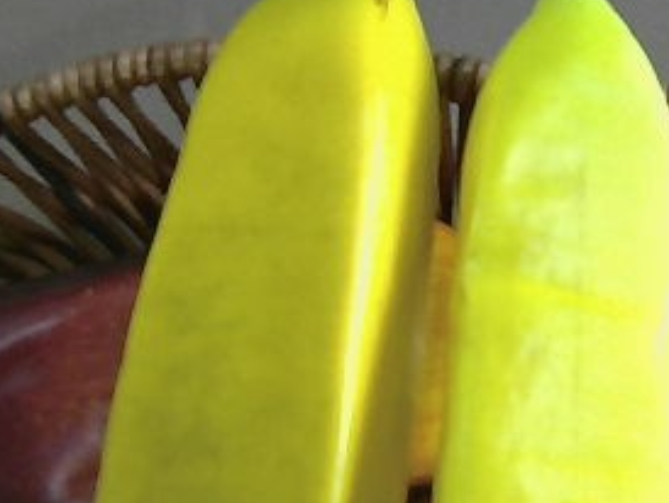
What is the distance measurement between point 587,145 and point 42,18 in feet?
0.48

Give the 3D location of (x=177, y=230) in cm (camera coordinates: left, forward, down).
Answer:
(2.1, 16.0, -0.3)

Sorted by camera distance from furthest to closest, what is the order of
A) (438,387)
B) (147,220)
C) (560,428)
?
1. (147,220)
2. (438,387)
3. (560,428)

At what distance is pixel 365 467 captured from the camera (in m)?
0.15

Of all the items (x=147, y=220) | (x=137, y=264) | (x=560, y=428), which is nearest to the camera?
(x=560, y=428)

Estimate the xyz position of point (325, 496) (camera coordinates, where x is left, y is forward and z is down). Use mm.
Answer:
(1, 144, 31)

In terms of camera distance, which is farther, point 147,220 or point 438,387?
point 147,220

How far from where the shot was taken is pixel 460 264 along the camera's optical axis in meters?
0.15

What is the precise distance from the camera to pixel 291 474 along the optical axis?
5.72 inches

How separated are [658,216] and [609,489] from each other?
37 millimetres

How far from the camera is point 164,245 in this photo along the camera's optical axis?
0.529ft

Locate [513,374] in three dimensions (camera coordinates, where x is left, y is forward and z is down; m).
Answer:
(-0.022, 0.138, 0.015)

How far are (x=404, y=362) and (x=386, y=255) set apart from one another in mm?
15

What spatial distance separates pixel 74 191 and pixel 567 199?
0.11 metres

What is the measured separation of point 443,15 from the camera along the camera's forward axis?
0.24 m

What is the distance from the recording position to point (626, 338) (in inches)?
5.44

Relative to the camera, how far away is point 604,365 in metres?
0.14

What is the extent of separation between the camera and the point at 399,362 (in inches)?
5.96

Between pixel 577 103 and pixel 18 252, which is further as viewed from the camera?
pixel 18 252

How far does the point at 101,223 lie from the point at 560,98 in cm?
10.9

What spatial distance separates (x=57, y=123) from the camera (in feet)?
0.68

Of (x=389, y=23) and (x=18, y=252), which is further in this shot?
(x=18, y=252)
